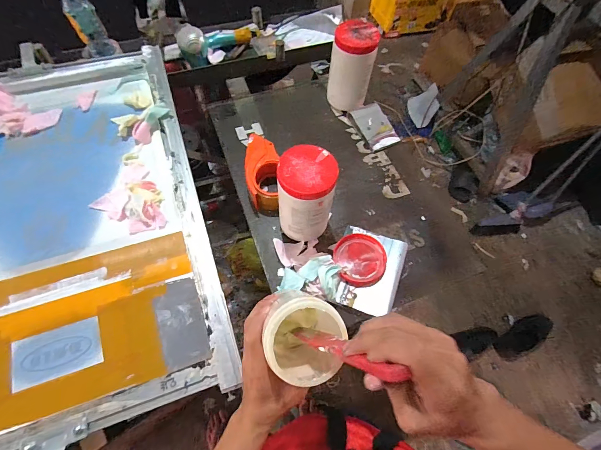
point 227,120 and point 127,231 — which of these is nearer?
point 127,231

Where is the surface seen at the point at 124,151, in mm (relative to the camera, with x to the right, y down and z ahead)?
(-363, -152, 643)

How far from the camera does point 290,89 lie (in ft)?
2.71

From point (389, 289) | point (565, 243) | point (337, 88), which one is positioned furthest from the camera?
point (565, 243)

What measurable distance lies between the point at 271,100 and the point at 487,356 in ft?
4.40

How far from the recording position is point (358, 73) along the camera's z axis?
0.68 m

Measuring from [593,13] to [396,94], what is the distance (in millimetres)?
1032

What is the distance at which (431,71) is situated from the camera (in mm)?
2041

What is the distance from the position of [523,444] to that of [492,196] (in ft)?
5.54

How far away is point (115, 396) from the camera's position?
0.46 m

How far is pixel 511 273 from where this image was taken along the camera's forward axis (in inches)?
59.70

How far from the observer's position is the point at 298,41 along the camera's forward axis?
0.91 meters

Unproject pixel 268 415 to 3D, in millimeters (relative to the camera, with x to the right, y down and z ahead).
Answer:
(-39, 229, 374)

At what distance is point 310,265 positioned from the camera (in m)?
0.55

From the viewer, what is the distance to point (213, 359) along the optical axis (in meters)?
0.49

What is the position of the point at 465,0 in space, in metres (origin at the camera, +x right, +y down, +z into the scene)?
(1.091, -1.490, 2.065)

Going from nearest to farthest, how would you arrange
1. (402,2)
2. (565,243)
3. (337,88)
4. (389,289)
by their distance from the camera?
(389,289) < (337,88) < (565,243) < (402,2)

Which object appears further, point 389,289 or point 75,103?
point 75,103

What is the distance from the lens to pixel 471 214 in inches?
65.51

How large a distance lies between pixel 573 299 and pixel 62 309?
6.622 feet

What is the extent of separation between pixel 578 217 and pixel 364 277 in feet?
5.66

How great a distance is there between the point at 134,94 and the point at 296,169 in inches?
18.27

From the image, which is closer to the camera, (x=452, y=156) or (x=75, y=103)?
(x=75, y=103)
